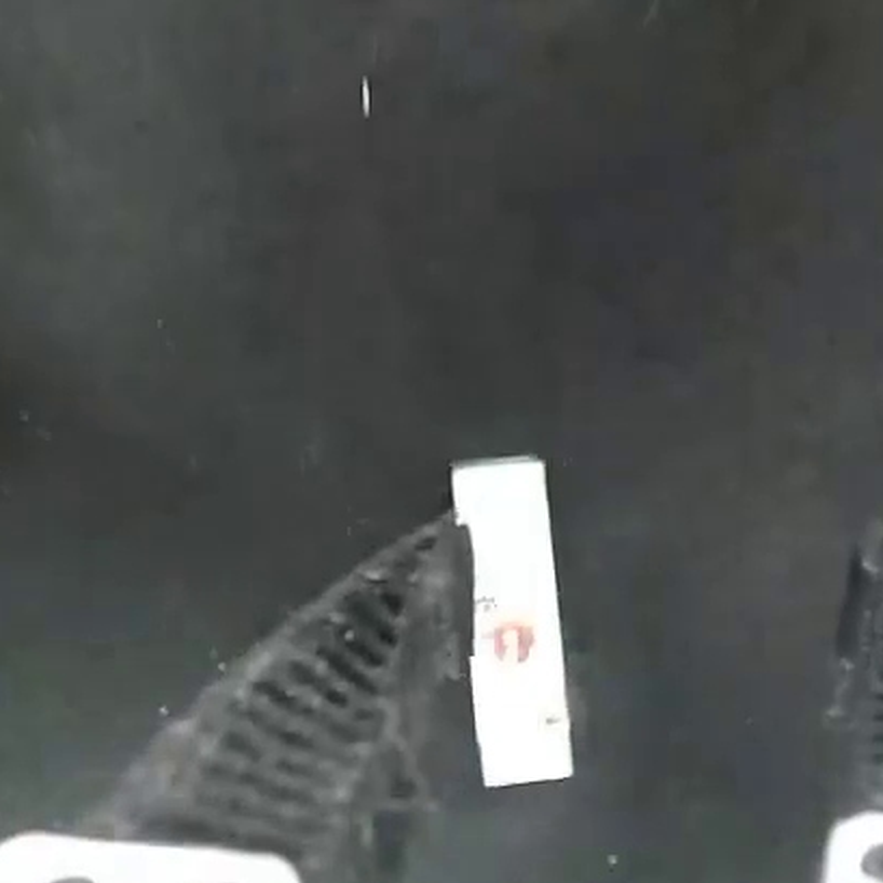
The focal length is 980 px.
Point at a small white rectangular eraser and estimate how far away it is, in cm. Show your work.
Pixel: (514, 622)
Edges: (497, 461), (528, 781)
Span in pixels = sqrt((528 - 497)^2 + (781 - 461)^2) = 321 px
Real span: about 6.4 cm
Distance = focal length * real span / span in pixels = 980 * 6.4 / 321 = 19.5 cm
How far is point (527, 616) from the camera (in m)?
0.190
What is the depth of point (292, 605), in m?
0.192
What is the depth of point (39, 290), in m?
0.183
